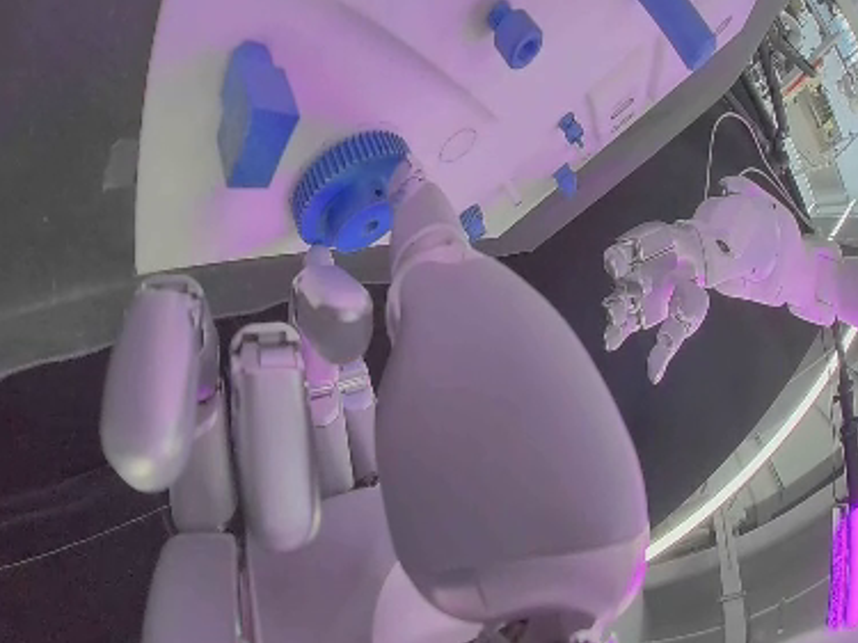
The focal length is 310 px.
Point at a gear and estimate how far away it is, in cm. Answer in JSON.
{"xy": [348, 186], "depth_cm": 12.3}
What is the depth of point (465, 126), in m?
0.151
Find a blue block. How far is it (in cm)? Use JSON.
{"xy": [257, 113], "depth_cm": 5.7}
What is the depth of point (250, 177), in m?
0.071
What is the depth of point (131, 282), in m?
0.111
